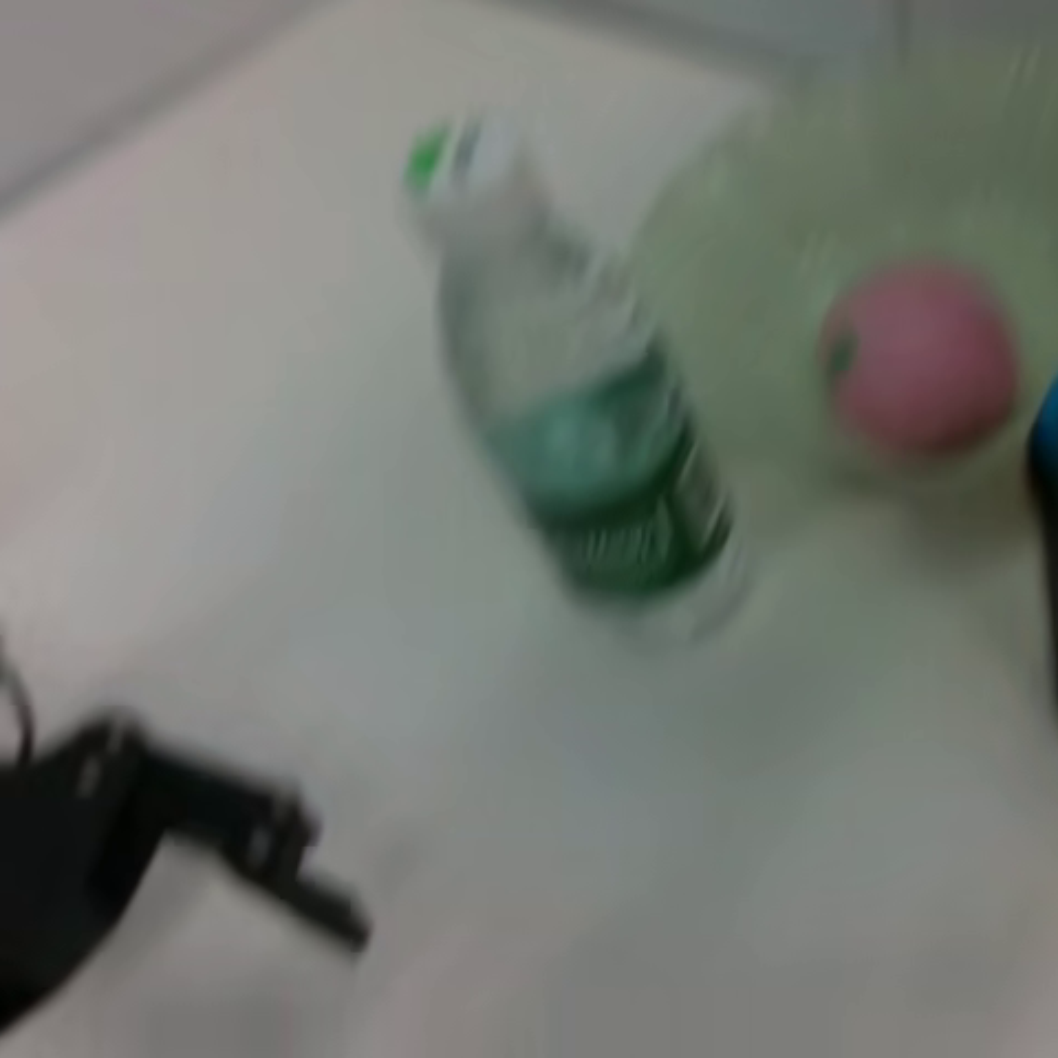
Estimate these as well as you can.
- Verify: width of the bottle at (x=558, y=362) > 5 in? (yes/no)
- no
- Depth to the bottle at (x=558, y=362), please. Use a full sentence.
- The range from the camera to the bottle at (x=558, y=362) is 13.1 in.
